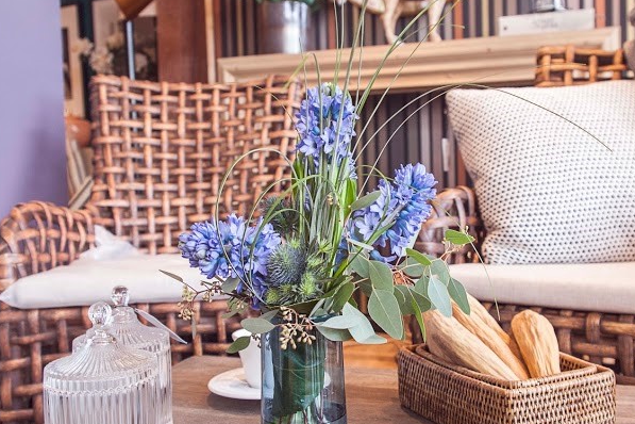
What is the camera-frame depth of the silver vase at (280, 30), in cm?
266.6
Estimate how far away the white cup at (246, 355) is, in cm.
91.0
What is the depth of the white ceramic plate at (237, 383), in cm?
90.7
